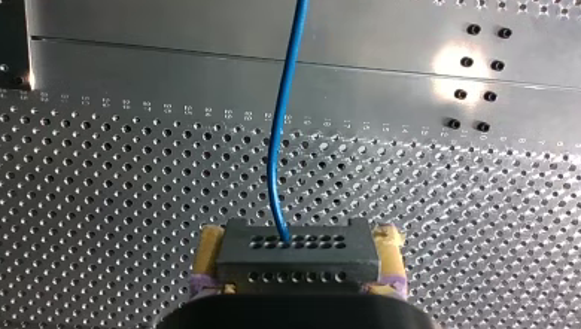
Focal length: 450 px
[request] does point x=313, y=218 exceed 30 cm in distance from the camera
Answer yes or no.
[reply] Yes.
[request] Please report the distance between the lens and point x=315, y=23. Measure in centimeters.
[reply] 42.5 cm.
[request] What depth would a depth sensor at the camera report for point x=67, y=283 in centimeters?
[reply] 50.0 cm.
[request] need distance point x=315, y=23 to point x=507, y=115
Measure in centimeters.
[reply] 21.2 cm.
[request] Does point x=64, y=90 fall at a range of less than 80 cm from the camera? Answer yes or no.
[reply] Yes.
